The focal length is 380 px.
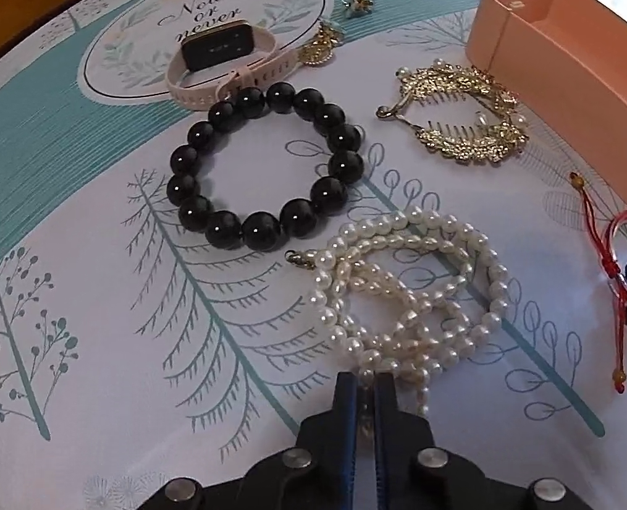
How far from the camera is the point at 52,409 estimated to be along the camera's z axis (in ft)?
0.42

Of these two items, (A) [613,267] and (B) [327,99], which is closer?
(A) [613,267]

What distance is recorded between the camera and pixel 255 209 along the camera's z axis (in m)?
0.16

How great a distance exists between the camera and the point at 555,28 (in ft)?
0.74

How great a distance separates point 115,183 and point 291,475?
0.17 meters

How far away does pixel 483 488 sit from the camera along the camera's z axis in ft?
0.20

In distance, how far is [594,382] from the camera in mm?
116

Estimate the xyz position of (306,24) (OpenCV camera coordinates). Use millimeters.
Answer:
(-10, -156, 224)

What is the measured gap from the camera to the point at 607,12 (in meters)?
0.17

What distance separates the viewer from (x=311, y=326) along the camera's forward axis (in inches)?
5.36

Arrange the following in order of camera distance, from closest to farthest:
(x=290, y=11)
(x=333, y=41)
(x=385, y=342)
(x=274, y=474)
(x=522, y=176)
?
(x=274, y=474) < (x=385, y=342) < (x=522, y=176) < (x=333, y=41) < (x=290, y=11)

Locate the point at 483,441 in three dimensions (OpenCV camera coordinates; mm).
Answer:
(59, 66, 113)

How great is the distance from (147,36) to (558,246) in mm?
307

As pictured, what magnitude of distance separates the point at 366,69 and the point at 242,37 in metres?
0.08

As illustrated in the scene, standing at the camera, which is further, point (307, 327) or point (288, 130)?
point (288, 130)

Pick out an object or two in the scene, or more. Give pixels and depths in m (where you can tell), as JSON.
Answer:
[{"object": "gold hair comb", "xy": [462, 114], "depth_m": 0.179}, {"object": "black bead bracelet", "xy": [265, 166]}, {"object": "pink-strapped smartwatch", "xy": [228, 55], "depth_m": 0.206}, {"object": "white pearl necklace", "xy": [412, 287]}]

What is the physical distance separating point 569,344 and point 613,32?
24.6 cm

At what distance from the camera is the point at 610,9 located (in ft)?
0.56
